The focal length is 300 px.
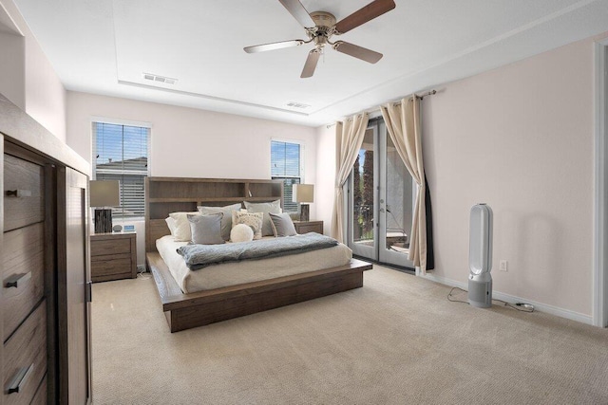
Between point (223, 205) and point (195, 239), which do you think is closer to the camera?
point (195, 239)

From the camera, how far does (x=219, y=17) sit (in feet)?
8.45

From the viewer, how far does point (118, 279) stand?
4.09 metres

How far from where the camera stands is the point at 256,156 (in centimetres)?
568

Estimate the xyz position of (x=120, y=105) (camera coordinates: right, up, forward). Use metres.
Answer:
(-2.74, 1.44, 4.50)

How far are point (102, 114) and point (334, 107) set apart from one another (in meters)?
3.54

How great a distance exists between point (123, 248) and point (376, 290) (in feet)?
11.1

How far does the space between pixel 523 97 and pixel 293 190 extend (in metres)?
3.66

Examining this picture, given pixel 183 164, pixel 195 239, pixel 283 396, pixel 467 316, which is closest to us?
pixel 283 396

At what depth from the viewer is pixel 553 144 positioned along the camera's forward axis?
3023mm

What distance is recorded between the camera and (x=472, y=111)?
146 inches

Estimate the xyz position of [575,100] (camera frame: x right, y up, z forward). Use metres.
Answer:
(2.58, 0.98, 2.88)

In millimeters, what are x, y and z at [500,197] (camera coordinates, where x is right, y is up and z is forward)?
(2243, 54, 3453)

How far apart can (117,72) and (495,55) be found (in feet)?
14.0

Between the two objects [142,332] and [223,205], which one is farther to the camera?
[223,205]

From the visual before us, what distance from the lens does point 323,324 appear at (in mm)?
2756

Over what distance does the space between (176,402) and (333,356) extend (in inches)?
42.6

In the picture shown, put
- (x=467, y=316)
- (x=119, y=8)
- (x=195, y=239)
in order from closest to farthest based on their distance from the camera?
(x=119, y=8) < (x=467, y=316) < (x=195, y=239)

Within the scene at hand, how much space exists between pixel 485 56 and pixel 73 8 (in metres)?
3.83

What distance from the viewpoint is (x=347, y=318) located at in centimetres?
290

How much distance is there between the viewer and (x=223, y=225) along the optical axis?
4414 mm

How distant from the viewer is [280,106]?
200 inches

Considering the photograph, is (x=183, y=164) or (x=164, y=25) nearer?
(x=164, y=25)
